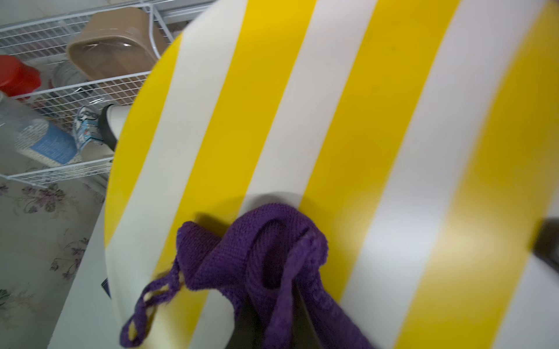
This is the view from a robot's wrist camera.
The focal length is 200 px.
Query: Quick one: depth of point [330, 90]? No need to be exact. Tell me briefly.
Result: Maybe 4 in.
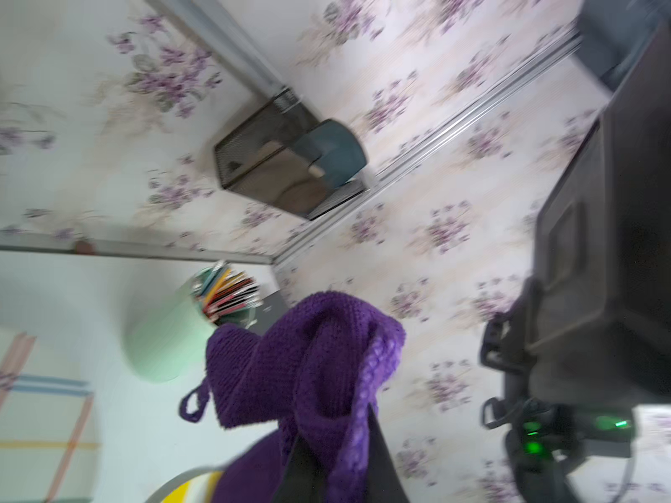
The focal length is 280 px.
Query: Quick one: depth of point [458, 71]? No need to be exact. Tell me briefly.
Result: Maybe 23 in.
